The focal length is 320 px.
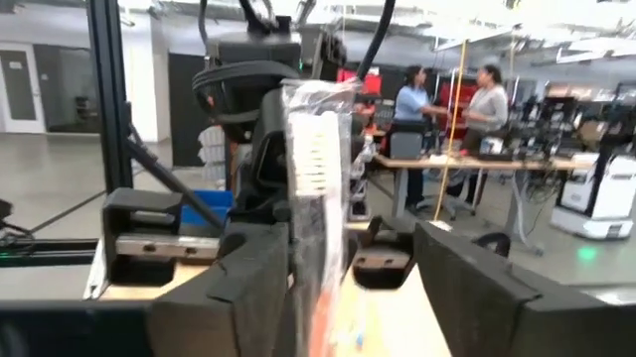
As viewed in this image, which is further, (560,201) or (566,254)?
(560,201)

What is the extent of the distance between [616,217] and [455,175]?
4.755ft

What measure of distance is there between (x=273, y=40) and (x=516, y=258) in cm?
295.8

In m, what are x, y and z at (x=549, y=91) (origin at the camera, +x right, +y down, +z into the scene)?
(3.437, -1.323, 4.756)

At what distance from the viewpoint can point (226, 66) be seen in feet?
0.661

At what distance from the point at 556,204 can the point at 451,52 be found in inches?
105.44

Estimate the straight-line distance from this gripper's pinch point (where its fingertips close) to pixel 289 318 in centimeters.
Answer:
5.4

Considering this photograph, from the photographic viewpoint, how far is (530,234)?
3051mm

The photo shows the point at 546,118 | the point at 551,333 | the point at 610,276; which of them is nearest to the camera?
the point at 551,333

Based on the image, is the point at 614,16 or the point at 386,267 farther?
the point at 614,16

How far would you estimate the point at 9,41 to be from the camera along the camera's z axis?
433.8 cm

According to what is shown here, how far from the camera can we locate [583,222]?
298.0 cm

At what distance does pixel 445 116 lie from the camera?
3.008m

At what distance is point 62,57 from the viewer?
14.720 ft

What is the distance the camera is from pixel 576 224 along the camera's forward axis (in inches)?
120.25

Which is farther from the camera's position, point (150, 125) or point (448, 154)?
point (150, 125)

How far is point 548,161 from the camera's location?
8.549 feet

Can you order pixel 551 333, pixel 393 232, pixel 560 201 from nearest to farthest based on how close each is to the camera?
pixel 551 333 < pixel 393 232 < pixel 560 201

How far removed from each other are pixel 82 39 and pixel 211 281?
585.9 centimetres

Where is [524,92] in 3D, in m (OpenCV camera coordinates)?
(3.087, -1.317, 4.796)

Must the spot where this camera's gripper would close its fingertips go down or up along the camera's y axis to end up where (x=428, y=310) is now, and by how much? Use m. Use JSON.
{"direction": "down", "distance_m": 0.189}

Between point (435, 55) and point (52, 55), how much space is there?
550.6cm

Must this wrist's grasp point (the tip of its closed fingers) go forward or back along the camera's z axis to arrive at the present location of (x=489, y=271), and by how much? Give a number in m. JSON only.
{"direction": "back", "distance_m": 0.040}

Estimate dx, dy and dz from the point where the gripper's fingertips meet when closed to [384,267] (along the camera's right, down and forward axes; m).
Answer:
(0.033, 0.040, 0.106)

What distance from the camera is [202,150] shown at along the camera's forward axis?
2.655m

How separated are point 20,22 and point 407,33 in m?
5.333

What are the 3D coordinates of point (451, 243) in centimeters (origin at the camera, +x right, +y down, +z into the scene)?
(3.6, 1.7, 8.6)
